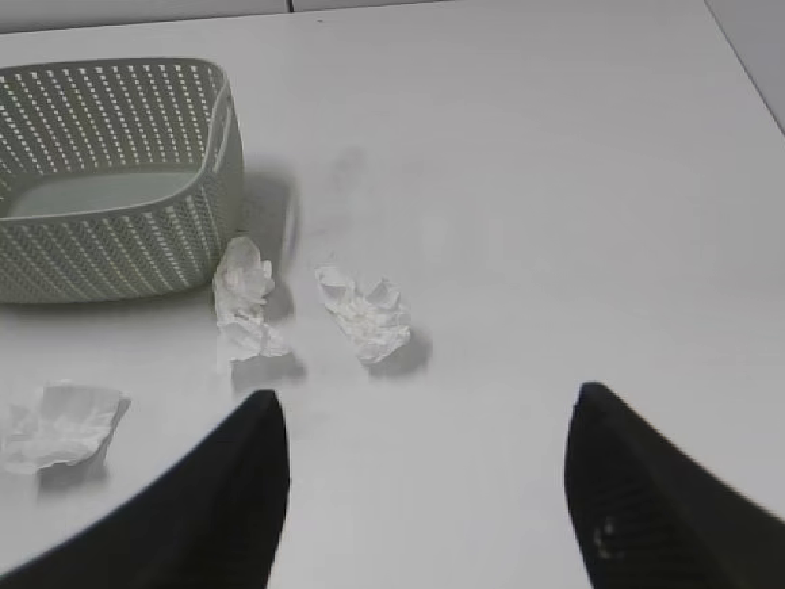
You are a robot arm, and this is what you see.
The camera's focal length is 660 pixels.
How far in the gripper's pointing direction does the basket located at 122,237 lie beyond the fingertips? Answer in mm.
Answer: 253 millimetres ahead.
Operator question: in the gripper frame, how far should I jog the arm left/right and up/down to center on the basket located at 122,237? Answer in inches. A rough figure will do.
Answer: Move the gripper 6 inches left and 2 inches down.
